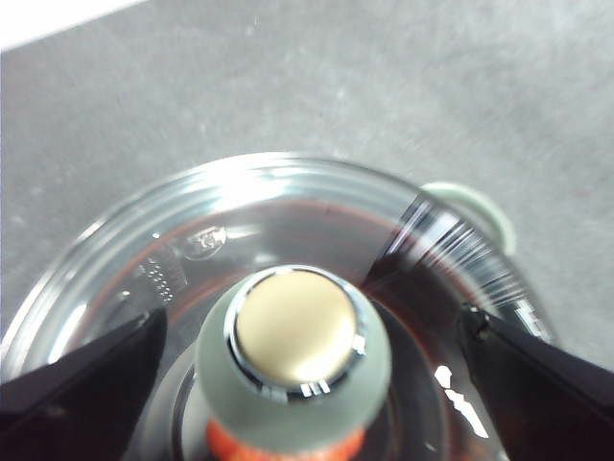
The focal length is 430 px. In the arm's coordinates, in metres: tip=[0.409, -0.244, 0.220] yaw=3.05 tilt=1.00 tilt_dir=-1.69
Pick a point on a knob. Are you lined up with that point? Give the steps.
Knob: at (289, 445)
Spot straight below the gripper: (312, 335)
Gap right in the picture ≈ -0.007 m
Gap up in the picture ≈ -0.028 m
Picture right, in the arm's axes = (cos(yaw), sin(yaw)) = (cos(3.05), sin(3.05)) = (-0.996, 0.091)
Picture up, in the arm's axes = (-sin(yaw), cos(yaw)) = (-0.091, -0.996)
Move = gap right × picture right + gap up × picture up = -0.007 × (-0.996, 0.091) + (-0.028) × (-0.091, -0.996) = (0.010, 0.027) m
Target = tip + move = (0.409, -0.244) + (0.010, 0.027) = (0.419, -0.217) m
Length of the move = √(0.010² + 0.027²) = 0.029 m
Lined up (within 0.02 m)? 0.029 ≥ 0.02, so no
